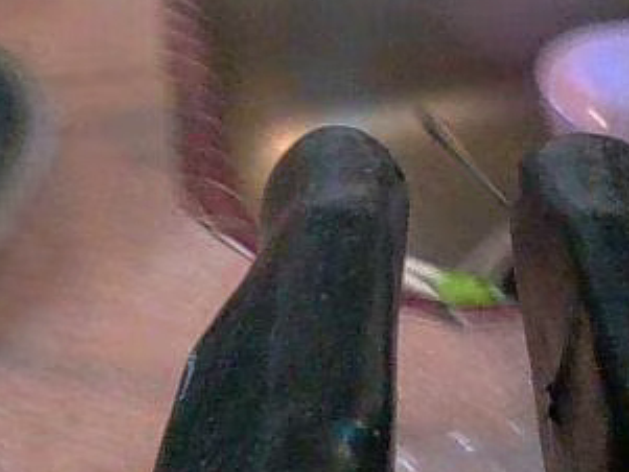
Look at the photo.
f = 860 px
Depth ordering question: the spot at pixel (324, 155) in front of the spot at pixel (65, 211) relative to the camera? Return a boolean.

True

The spot at pixel (63, 387): less than 270 mm from camera? Return a boolean.

True

checking depth order, the spot at pixel (450, 391) or the spot at pixel (322, 222) nearer the camera?

When the spot at pixel (450, 391) and the spot at pixel (322, 222) are compared by distance to the camera, the closer is the spot at pixel (322, 222).

Under 120 mm from the camera, the spot at pixel (569, 197)? Return a boolean.

True

Let me know the depth of the spot at pixel (623, 199).

From where the picture was taken, the spot at pixel (623, 199) is about 82 mm away.

Estimate how far the spot at pixel (63, 387) lies from the spot at pixel (65, 211) in the physical scene.

Taking depth into account, the spot at pixel (65, 211) and the spot at pixel (63, 387) are 60 mm apart.

